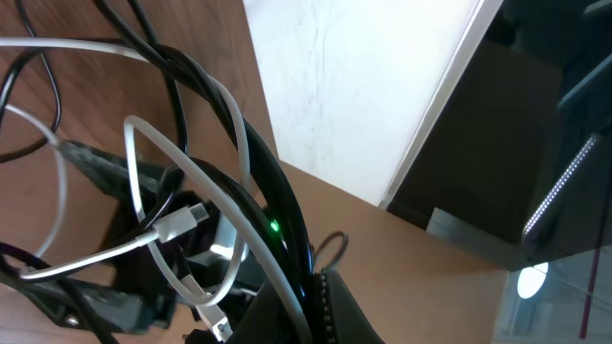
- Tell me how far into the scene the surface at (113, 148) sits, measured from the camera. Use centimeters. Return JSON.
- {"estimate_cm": 44.8}
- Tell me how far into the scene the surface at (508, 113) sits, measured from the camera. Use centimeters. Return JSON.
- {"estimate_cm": 104.3}
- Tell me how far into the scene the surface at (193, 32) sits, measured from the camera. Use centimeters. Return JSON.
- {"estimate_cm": 48.8}
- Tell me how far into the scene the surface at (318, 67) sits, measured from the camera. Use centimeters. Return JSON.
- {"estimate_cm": 60.6}
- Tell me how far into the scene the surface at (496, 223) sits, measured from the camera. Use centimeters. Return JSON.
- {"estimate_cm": 106.3}
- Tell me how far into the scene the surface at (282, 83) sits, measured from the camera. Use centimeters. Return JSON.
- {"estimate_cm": 70.9}
